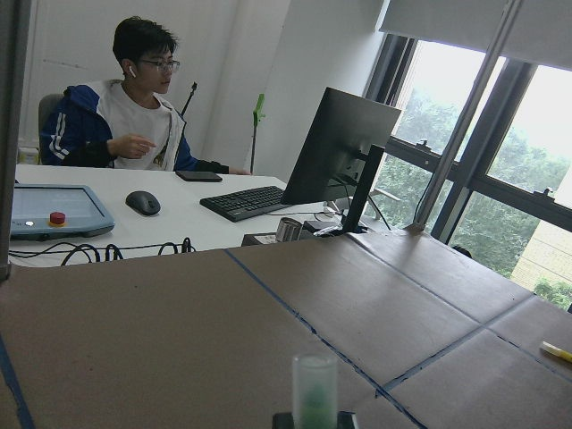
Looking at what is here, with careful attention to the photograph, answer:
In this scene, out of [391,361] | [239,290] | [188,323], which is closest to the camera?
[188,323]

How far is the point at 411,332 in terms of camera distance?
0.750 m

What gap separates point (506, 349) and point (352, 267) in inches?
13.30

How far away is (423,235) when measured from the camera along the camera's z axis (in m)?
1.349

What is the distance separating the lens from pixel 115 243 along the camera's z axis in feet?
3.010

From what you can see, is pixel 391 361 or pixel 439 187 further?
pixel 439 187

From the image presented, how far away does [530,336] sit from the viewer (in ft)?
2.901

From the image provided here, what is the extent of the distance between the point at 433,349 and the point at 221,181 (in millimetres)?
1035

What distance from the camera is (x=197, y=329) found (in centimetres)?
57.7

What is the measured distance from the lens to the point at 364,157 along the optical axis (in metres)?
1.259

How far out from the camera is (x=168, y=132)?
5.473 ft

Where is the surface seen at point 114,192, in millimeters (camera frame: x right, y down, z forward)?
(-481, -68, 1167)

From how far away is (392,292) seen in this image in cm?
87.7

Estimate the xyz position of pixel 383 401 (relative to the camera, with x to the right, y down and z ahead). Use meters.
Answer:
(0.130, 0.248, 0.557)

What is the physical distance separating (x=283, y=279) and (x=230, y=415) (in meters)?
0.346

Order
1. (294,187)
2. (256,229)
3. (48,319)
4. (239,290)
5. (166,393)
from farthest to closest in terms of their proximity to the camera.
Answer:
(256,229) > (294,187) > (239,290) > (48,319) > (166,393)

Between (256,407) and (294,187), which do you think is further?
(294,187)

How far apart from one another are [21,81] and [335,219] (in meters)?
1.202

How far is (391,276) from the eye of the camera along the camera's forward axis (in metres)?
0.955

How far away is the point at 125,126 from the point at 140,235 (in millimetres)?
733

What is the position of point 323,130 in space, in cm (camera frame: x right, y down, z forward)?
(9.2, -21.9, 104.9)

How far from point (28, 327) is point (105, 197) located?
0.689 meters

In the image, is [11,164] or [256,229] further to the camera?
[256,229]
